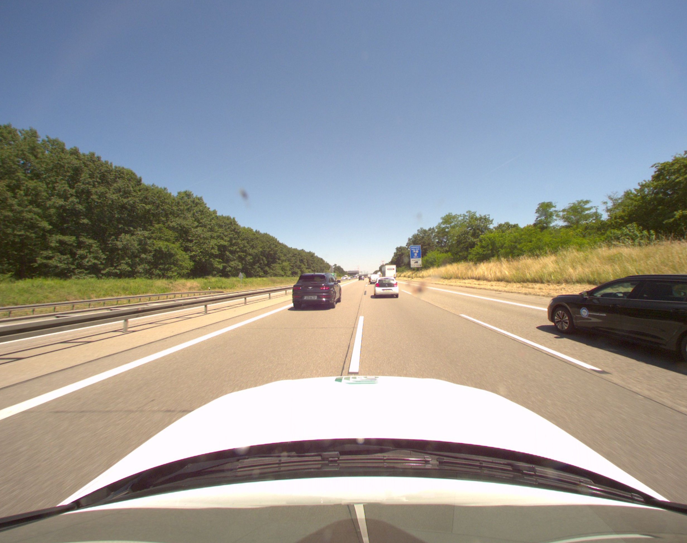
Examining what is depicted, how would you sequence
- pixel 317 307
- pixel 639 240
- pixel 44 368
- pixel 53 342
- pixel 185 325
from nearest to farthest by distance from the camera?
pixel 44 368, pixel 53 342, pixel 185 325, pixel 317 307, pixel 639 240

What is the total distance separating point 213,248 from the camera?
6578 centimetres

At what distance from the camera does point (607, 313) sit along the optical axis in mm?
5236

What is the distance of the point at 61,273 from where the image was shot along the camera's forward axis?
36446mm

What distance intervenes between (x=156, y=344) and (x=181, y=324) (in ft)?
10.1

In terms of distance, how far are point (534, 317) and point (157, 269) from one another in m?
55.9

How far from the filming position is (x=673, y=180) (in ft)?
57.0

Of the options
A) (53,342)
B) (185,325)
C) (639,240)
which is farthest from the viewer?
(639,240)

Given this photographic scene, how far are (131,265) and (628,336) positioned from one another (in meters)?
55.6

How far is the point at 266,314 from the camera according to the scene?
11150mm

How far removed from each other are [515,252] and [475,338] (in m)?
36.3

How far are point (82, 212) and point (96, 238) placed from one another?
10.7 meters

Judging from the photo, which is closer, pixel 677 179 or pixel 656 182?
pixel 677 179

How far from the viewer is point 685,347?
3.95 metres

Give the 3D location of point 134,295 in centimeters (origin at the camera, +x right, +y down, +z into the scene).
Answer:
(-2482, 284, 3336)

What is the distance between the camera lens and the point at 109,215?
42.1 m

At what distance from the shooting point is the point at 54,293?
2610 centimetres

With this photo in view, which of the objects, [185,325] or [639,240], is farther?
[639,240]

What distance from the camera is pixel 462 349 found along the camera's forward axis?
5.25 m

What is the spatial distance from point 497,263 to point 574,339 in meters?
28.9

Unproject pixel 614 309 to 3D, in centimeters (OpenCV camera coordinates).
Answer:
(523, 72, 501)

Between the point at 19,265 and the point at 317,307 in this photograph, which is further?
the point at 19,265

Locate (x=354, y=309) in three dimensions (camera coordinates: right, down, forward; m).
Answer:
(0.53, 1.68, 12.12)
